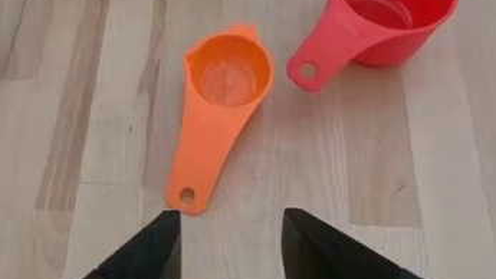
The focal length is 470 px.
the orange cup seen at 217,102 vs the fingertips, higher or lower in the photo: higher
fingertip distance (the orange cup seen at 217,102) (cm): 24
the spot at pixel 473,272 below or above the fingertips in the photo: below
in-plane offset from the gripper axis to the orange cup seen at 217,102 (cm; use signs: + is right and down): [1, 3]
